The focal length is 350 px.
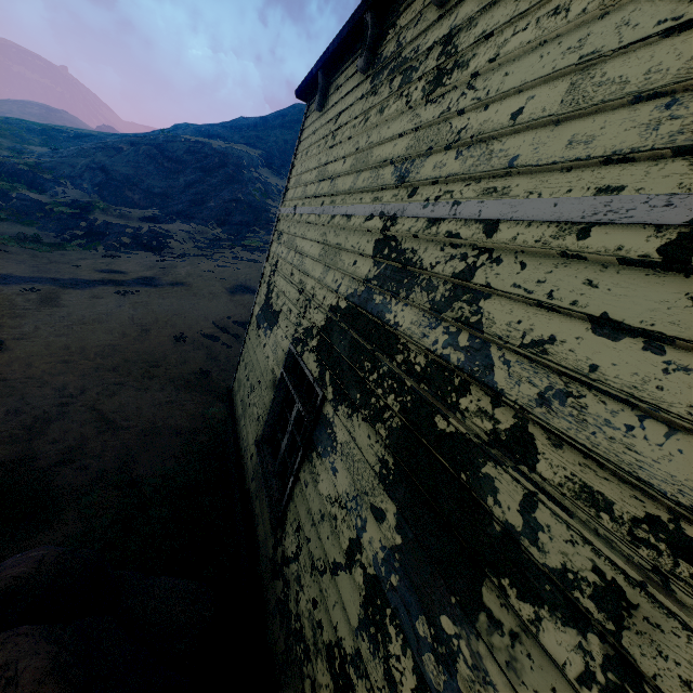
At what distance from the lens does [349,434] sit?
8.72ft

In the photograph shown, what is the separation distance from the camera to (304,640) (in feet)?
8.64

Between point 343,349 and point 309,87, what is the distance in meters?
5.42

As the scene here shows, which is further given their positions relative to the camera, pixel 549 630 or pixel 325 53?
pixel 325 53

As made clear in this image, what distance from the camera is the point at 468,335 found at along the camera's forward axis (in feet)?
5.81

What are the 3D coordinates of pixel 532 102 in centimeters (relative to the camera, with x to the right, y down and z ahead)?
(91, -119, 169)

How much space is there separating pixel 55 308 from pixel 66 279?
320 cm

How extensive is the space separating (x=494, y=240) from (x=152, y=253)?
21.6m

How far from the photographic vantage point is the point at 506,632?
129 cm

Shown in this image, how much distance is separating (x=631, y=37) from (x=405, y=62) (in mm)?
2247

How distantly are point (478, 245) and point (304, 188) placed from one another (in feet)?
14.1

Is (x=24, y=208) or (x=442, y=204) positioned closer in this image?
(x=442, y=204)

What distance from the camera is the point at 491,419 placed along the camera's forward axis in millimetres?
1550

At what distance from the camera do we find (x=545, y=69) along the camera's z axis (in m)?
1.65

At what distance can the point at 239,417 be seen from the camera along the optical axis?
6348 mm

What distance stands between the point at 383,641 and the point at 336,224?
3509 millimetres

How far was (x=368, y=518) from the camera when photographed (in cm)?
221

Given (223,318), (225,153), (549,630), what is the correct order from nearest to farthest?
1. (549,630)
2. (223,318)
3. (225,153)

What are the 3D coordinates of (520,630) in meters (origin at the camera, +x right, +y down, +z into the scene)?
(0.63, 1.03, 1.26)

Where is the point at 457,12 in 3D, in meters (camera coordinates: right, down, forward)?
(0.79, -2.37, 2.46)

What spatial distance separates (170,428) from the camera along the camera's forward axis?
24.6 feet

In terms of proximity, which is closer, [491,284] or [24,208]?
[491,284]

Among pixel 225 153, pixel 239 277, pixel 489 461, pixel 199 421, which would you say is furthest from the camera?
pixel 225 153
